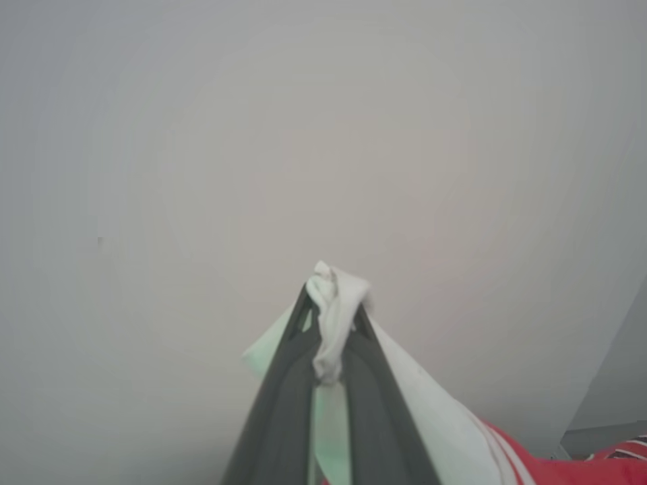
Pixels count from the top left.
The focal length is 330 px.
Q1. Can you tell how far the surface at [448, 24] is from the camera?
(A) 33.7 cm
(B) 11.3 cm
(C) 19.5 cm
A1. A

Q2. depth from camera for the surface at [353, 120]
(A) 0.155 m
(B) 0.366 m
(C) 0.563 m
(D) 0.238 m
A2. B

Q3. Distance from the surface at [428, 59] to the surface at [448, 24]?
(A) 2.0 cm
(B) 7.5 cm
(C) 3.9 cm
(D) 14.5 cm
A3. C

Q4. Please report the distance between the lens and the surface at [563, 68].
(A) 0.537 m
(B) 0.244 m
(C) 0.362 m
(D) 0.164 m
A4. C

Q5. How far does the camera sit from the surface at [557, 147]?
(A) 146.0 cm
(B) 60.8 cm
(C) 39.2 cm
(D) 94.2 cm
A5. C

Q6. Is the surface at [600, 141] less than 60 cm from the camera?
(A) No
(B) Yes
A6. B

